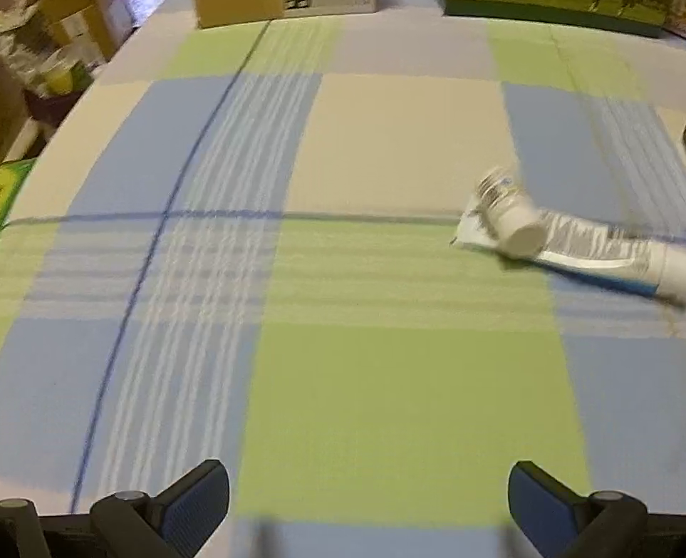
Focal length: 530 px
Prompt: Given 410mm, is the checked tablecloth at (385, 400) nearer the camera than that?
Response: Yes

Prompt: For this image, determine the depth of the tube at (612, 257). Use mm.
Response: Roughly 263mm.

Prompt: how much further back is the surface at (235, 194) compared to the white bottle at (509, 211)
Use mm.
Response: Something like 55mm.

Prompt: Estimate the real-world distance between the checked tablecloth at (385, 400) and the white bottle at (509, 211). Use mm.
Response: ~118mm

Prompt: What is the distance between the camera and the surface at (170, 125)? Use mm.
Response: 376mm from the camera.

Prompt: Estimate depth: the surface at (35, 307). Use mm.
Response: That's 268mm.

Prompt: Is the surface at (521, 186) nearer the camera than the surface at (551, 310), or is it the reverse?
Response: The nearer one is the surface at (551, 310).

